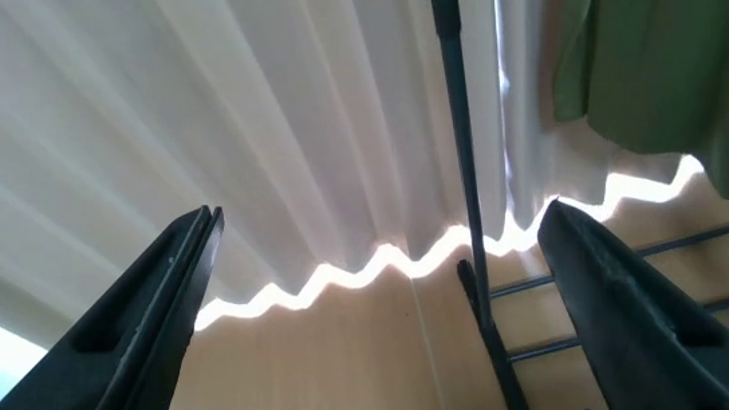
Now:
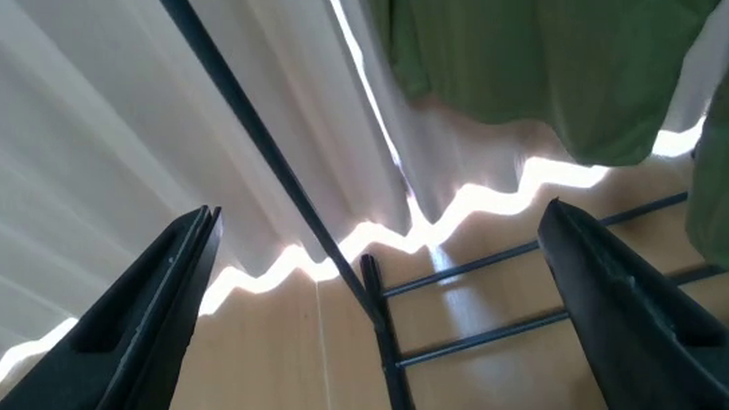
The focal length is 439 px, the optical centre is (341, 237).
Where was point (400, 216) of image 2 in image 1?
[500, 221]
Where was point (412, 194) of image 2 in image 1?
[510, 204]
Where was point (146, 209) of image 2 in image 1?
[272, 210]
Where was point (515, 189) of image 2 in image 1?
[600, 202]
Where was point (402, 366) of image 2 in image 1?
[511, 361]
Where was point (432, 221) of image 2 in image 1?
[524, 228]
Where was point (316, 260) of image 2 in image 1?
[413, 258]
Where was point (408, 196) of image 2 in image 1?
[508, 205]
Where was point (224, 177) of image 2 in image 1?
[350, 183]
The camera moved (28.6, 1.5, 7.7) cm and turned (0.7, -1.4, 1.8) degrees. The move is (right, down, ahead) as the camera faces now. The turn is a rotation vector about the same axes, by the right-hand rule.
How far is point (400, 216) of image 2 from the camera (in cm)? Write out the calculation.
Match in image 1: (500, 221)
Lens distortion: small
Without the rotation = (500, 221) rotated by (-0.7, 1.4, -1.8) degrees = (512, 221)
Parallax in x = 512 − 400 = 112 px
Pixels from centre = 512 − 341 = 171 px
Depth = (focal length × move right − pixels from centre × move ahead) / parallax = (439 × 28.6 − 171 × 7.7) / 112 = (12555.4 − 1316.7) / 112 = 11238.7 / 112 = 100.3 cm
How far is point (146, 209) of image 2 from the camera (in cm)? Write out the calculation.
Match in image 1: (272, 210)
Lens distortion: small
Without the rotation = (272, 210) rotated by (-0.7, 1.4, -1.8) degrees = (282, 217)
Parallax in x = 282 − 146 = 136 px
Pixels from centre = 282 − 341 = -59 px
Depth = (focal length × move right − pixels from centre × move ahead) / parallax = (439 × 28.6 − (-59) × 7.7) / 136 = (12555.4 − (-454.3)) / 136 = 13009.7 / 136 = 95.7 cm
